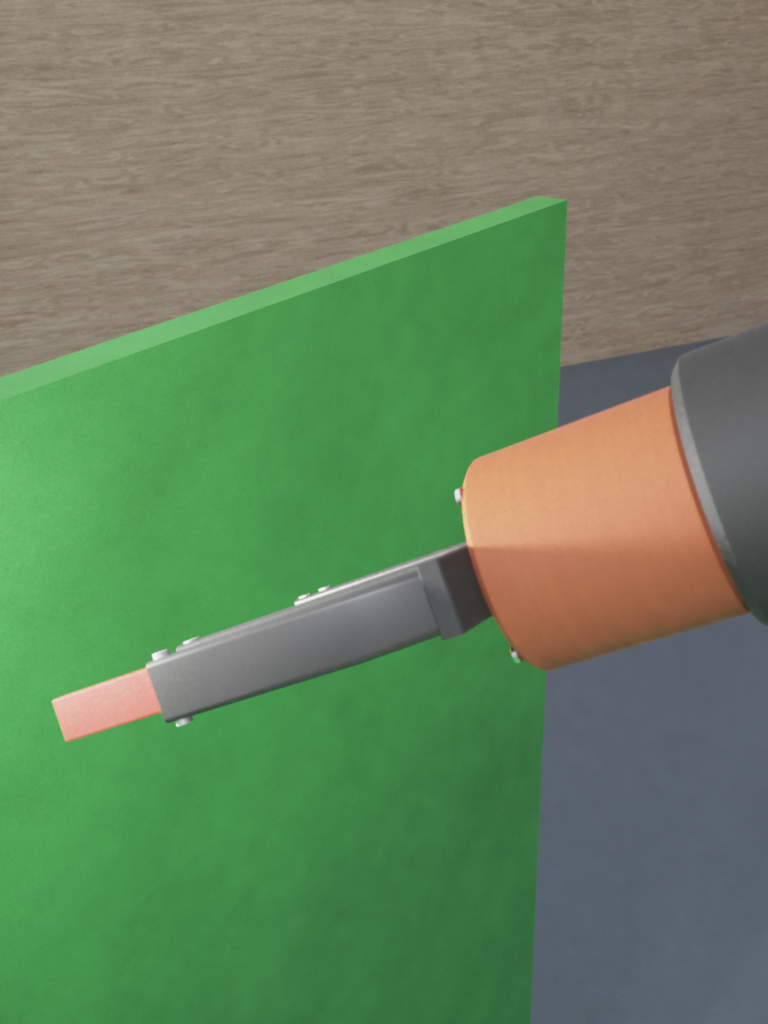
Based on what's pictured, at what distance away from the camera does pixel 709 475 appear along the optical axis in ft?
0.859

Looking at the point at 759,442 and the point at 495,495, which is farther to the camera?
the point at 495,495

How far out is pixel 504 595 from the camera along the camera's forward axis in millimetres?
289

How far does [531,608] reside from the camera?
28.8 centimetres

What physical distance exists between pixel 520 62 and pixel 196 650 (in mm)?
3398

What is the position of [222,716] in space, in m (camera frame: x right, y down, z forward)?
(-0.074, 0.094, 0.547)

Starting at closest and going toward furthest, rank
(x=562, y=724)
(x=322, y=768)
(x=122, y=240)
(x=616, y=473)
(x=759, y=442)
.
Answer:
1. (x=759, y=442)
2. (x=616, y=473)
3. (x=322, y=768)
4. (x=562, y=724)
5. (x=122, y=240)

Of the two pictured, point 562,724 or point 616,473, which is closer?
point 616,473

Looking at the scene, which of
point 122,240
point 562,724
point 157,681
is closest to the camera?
point 157,681

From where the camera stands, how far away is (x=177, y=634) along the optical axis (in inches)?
19.97

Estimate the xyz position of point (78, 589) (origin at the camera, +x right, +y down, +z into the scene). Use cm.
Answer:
(-11.7, 3.0, 45.5)

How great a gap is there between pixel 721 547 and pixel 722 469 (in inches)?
0.71

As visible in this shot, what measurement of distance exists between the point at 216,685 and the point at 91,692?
0.054 meters

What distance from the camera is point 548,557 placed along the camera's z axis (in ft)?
0.930

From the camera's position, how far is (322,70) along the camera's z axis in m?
3.165

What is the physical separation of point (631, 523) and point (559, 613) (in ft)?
0.096

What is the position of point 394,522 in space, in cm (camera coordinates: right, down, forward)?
(0.6, 0.6, 62.3)

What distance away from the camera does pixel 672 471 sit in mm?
272

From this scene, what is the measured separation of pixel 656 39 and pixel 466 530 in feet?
11.934

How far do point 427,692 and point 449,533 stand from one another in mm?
98

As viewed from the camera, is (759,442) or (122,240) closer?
(759,442)

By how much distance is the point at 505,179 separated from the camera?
352.1cm

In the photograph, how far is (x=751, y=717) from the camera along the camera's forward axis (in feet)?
7.005
